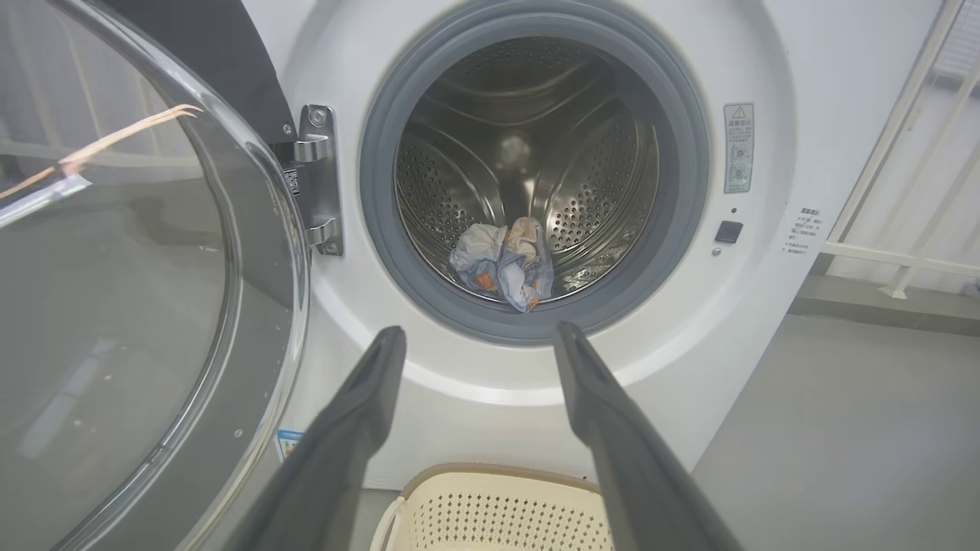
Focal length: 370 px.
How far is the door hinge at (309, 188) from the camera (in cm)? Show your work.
Physical span ≈ 12.0 cm
Edge pixels: (304, 106), (314, 246)
Apparent span = √((314 − 304)² + (246 − 106)²) = 140 px
Distance = focal length × physical span ÷ apparent span = 370 × 12.0 ÷ 140 = 31.7 cm
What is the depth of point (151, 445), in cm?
22.6
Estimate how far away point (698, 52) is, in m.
0.295
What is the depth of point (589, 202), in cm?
68.5
